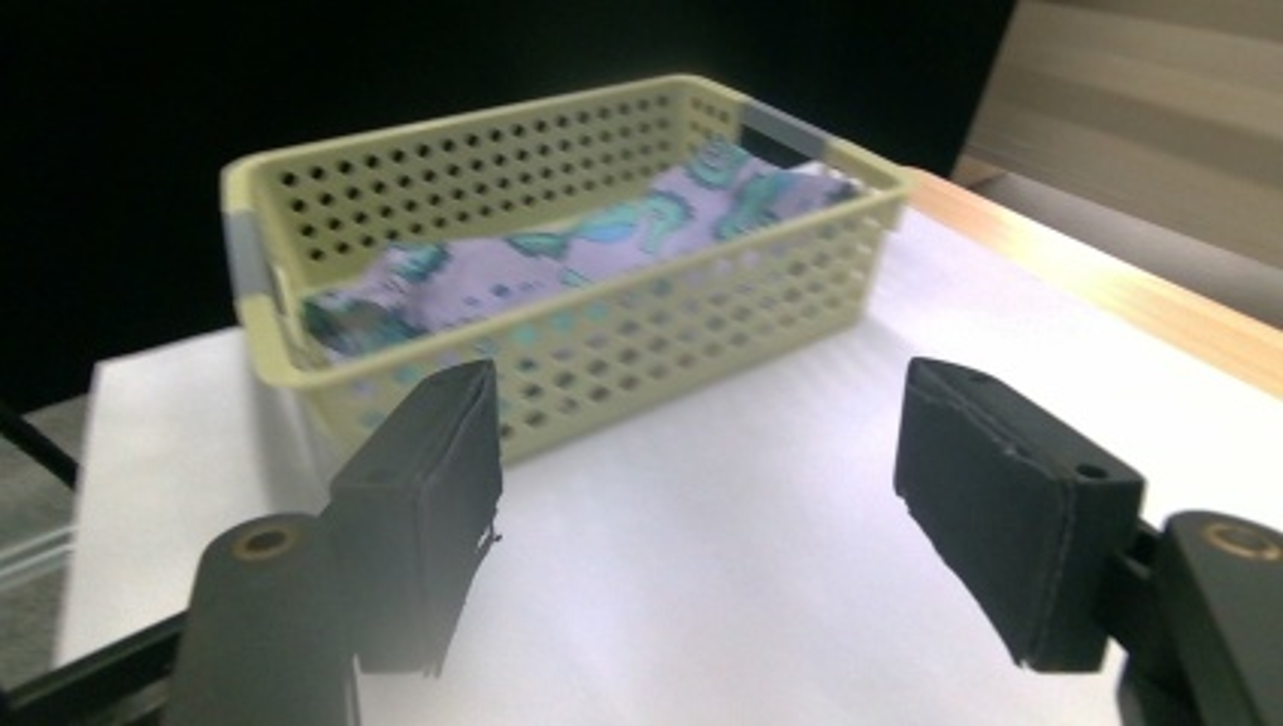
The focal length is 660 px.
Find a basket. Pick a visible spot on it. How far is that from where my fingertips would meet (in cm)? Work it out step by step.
Where the fingertips would meet: at (691, 412), depth ≈ 11.2 cm
Basket: at (606, 343), depth ≈ 27.1 cm
Forward = object depth − fingertip depth = 27.1 − 11.2 = 15.9 cm
Right of the fingertips ≈ -2.2 cm
Down from the fingertips ≈ -1.7 cm
Total distance = √(forward² + right² + down²) = √(15.9² + (-2.2)² + (-1.7)²) = 16.1 cm
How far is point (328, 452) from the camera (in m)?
0.295
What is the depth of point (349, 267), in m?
0.401
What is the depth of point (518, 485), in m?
0.279
